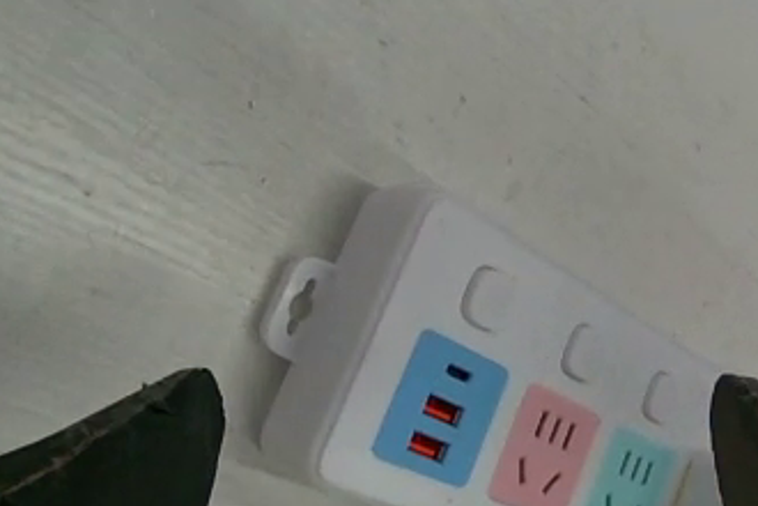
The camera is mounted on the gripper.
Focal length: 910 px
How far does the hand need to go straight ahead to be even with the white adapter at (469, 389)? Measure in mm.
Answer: approximately 49 mm
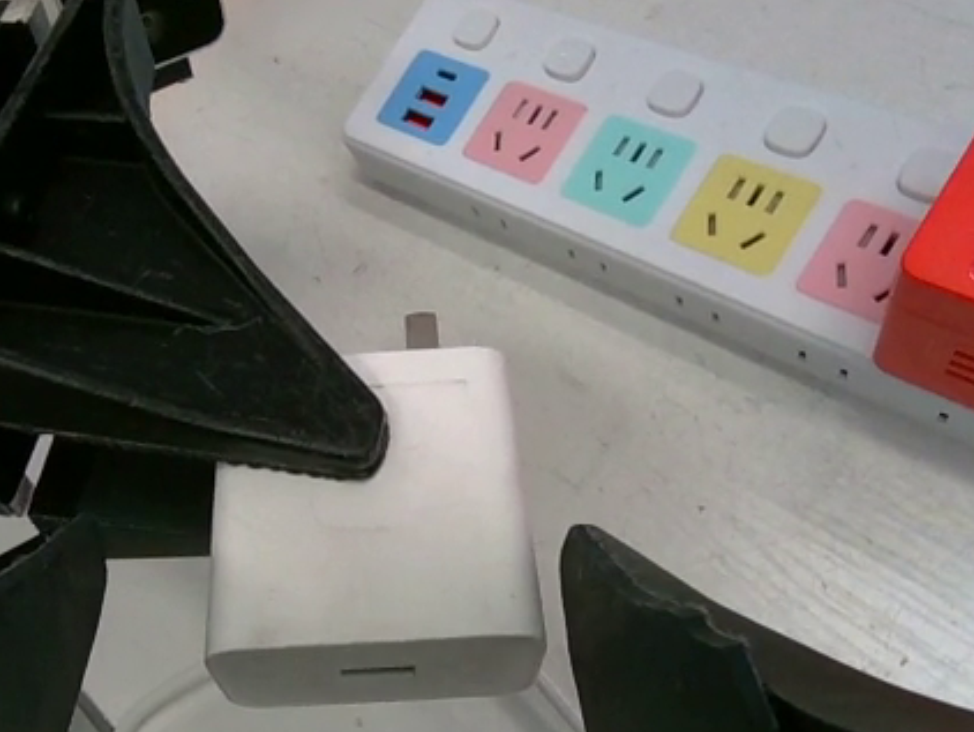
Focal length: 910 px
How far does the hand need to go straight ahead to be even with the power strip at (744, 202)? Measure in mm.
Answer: approximately 157 mm
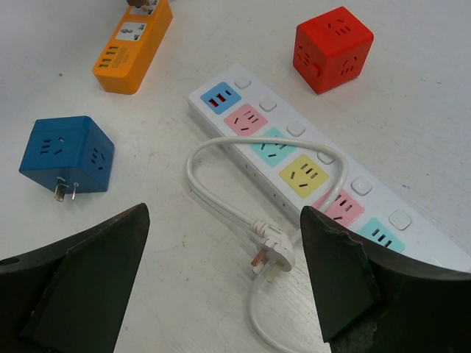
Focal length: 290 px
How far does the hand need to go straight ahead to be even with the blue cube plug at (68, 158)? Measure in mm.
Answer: approximately 100 mm
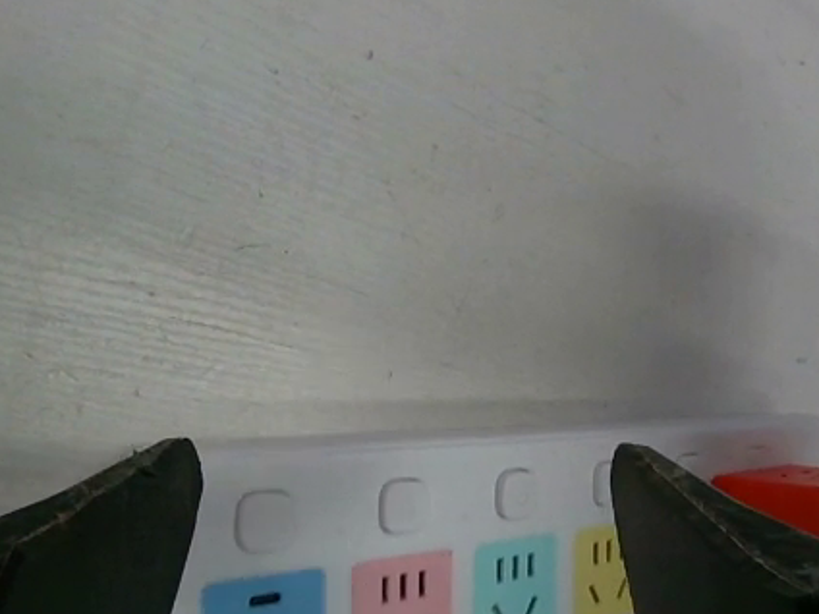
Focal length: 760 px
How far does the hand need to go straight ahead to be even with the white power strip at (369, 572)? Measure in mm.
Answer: approximately 11 mm
